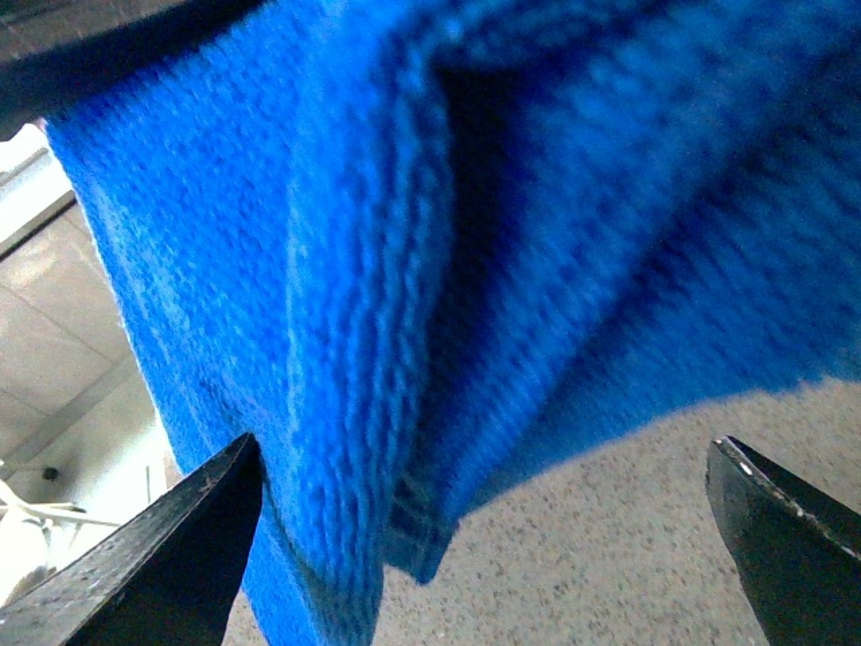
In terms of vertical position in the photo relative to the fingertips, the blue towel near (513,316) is further up.
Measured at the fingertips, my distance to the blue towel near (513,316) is 4 cm.
